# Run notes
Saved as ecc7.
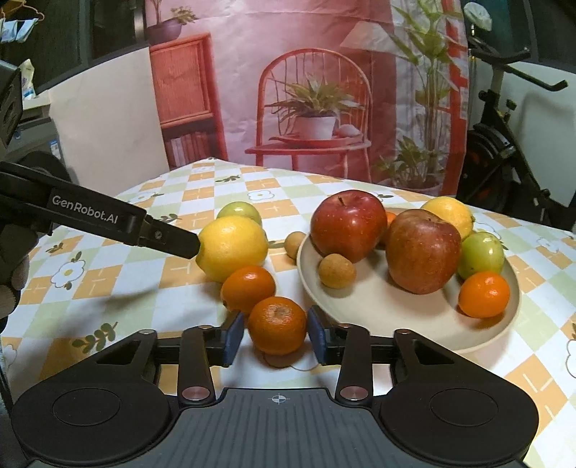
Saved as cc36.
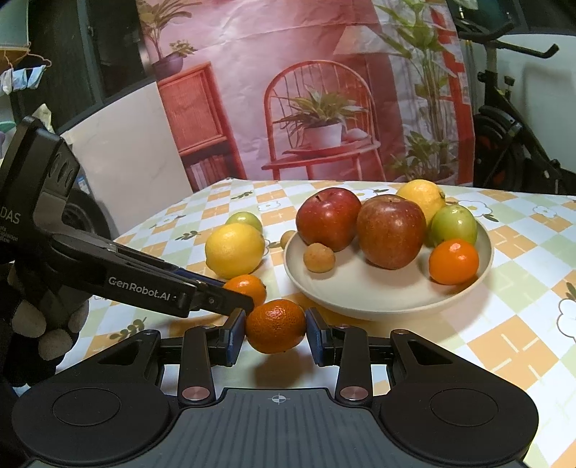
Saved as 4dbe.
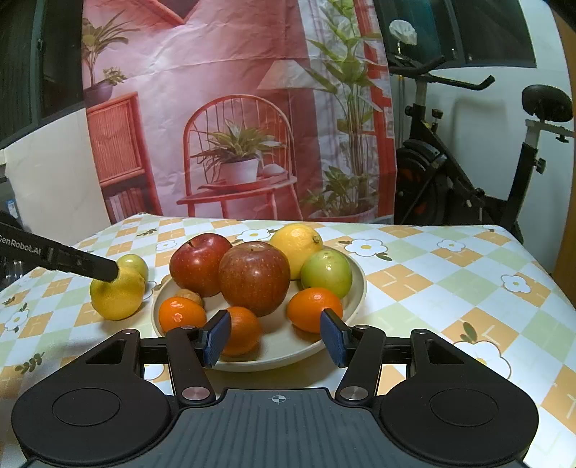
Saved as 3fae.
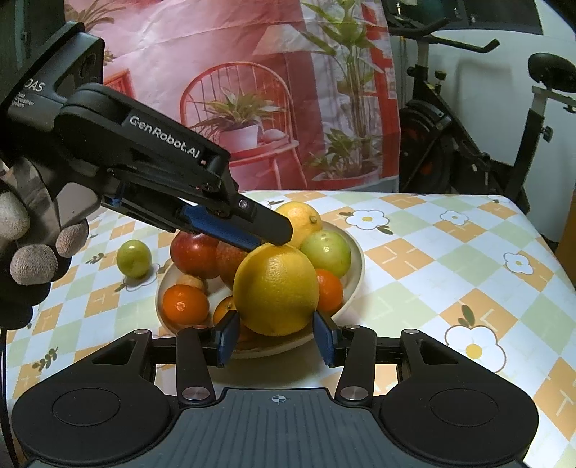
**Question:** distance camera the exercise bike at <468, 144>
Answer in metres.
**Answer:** I'd estimate 0.667 metres.

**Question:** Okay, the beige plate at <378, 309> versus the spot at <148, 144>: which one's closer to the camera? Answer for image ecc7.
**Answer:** It's the beige plate at <378, 309>.

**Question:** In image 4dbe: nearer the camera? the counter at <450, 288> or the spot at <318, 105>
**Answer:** Should be the counter at <450, 288>.

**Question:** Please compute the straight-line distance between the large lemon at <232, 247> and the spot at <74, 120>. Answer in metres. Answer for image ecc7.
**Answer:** Close to 1.326 metres.

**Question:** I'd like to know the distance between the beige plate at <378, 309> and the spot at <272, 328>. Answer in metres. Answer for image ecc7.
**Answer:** Roughly 0.093 metres in a straight line.

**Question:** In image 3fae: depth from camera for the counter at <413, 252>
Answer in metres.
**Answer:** It's roughly 0.256 metres from the lens.

